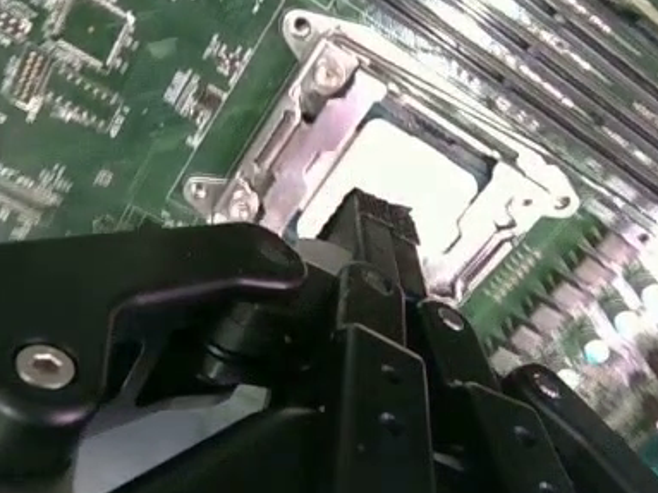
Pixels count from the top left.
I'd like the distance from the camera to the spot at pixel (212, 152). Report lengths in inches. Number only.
7.8
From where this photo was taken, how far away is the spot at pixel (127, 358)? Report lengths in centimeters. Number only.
9.5
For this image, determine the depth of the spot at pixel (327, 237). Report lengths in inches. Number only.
6.4
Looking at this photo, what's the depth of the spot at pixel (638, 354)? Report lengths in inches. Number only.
9.5
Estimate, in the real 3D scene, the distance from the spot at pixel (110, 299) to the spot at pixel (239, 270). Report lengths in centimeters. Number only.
2.5
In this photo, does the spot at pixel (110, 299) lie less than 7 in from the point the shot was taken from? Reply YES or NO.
YES.
